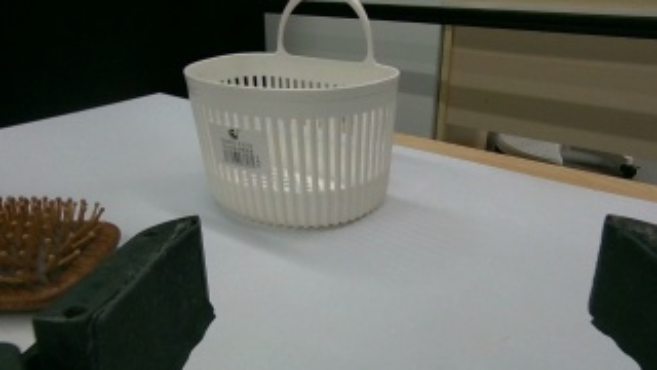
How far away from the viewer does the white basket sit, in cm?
28.8

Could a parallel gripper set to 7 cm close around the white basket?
Nope.

